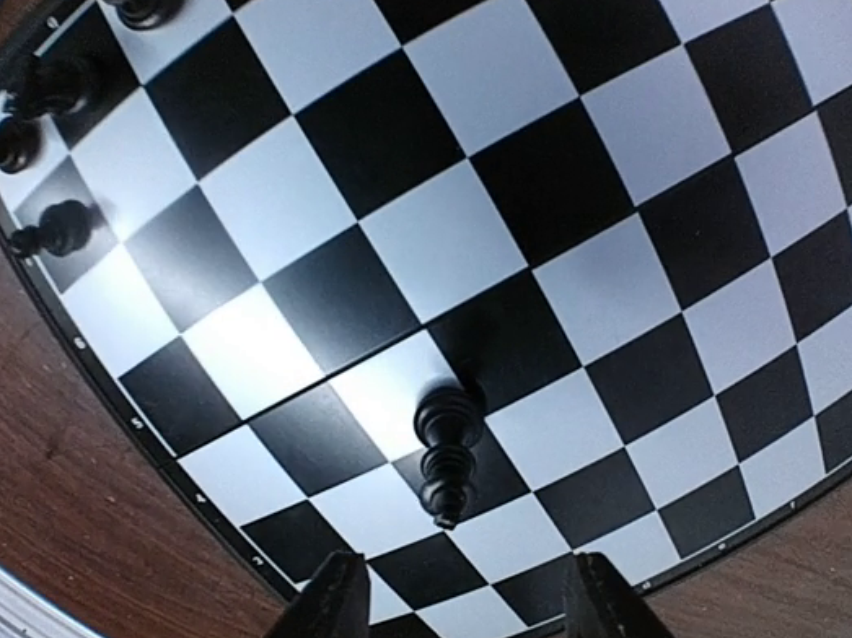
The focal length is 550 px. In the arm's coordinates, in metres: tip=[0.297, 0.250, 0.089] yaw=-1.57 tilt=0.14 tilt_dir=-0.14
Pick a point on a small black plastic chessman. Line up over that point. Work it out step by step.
Small black plastic chessman: at (452, 417)
Spot straight below the gripper: (462, 479)
Gap right in the image ≈ -0.003 m
Gap up in the image ≈ 0.006 m
Image right, in the arm's axes = (cos(yaw), sin(yaw)) = (cos(-1.57), sin(-1.57)) = (0.001, -1.000)
Image up, in the arm's axes = (-sin(yaw), cos(yaw)) = (1.000, 0.001)
Move = gap right × image right + gap up × image up = -0.003 × (0.001, -1.000) + 0.006 × (1.000, 0.001) = (0.006, 0.003) m
Goal = tip + move = (0.297, 0.250) + (0.006, 0.003) = (0.303, 0.253) m
Distance to move = √(0.006² + 0.003²) = 0.007 m
Lined up before moving (within 0.02 m)? 0.007 < 0.02, so yes
